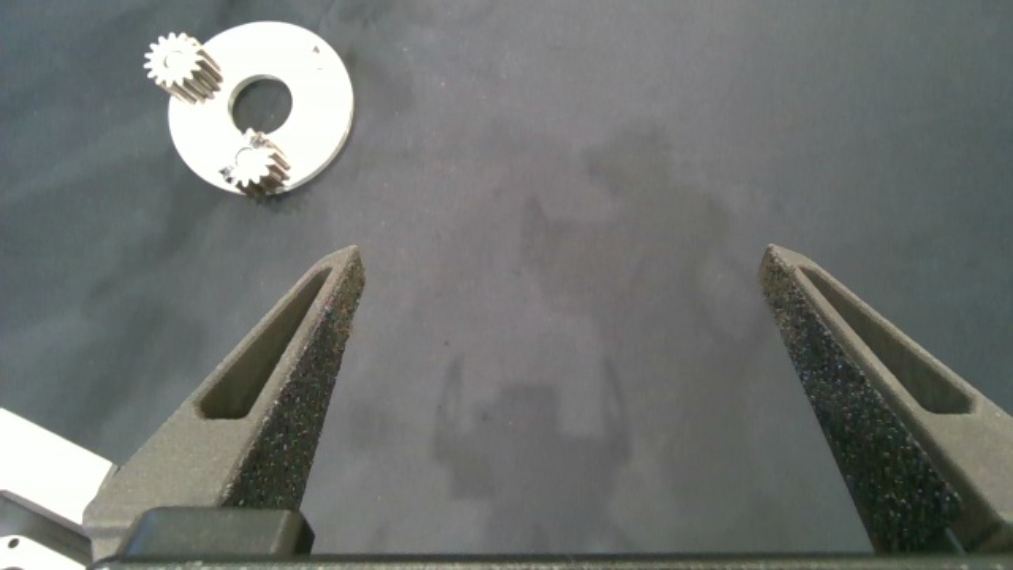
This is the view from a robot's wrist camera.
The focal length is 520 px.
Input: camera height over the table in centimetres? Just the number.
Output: 36.1
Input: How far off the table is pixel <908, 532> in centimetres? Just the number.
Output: 27.9
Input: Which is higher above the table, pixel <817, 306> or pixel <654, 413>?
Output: pixel <817, 306>
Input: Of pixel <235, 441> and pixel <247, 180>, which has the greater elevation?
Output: pixel <235, 441>
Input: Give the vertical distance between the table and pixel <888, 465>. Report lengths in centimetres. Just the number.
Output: 27.6
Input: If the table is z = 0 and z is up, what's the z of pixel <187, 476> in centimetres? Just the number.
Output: 29.0
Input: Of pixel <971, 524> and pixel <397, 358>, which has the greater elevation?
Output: pixel <971, 524>
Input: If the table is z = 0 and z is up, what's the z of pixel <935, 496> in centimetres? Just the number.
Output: 28.5
